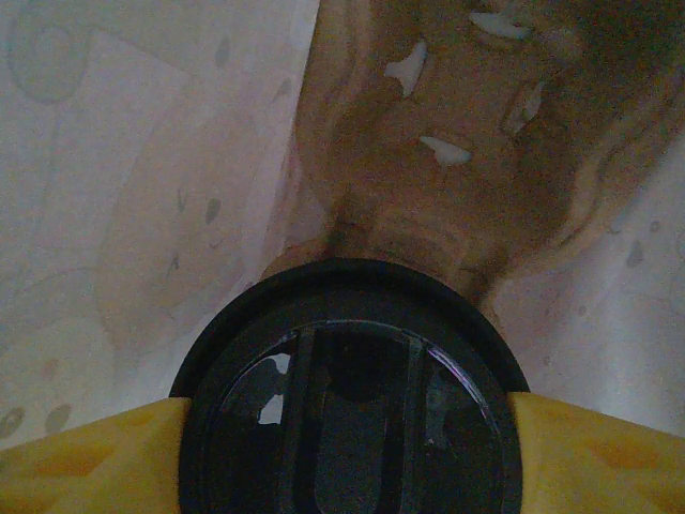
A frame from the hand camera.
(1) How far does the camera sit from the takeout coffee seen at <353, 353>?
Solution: The takeout coffee seen at <353, 353> appears at a camera distance of 8.3 cm.
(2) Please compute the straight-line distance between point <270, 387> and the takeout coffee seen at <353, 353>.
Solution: Straight-line distance, point <270, 387> to the takeout coffee seen at <353, 353>: 1.8 cm.
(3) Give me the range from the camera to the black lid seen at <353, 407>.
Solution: The image puts the black lid seen at <353, 407> at a depth of 8.2 cm.
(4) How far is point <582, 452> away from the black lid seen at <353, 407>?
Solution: A string stretched from point <582, 452> to the black lid seen at <353, 407> would measure 3.9 cm.
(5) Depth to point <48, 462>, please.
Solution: Point <48, 462> is at a depth of 6.7 cm.
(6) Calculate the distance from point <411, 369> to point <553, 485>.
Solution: The segment joining point <411, 369> and point <553, 485> has a length of 3.0 cm.
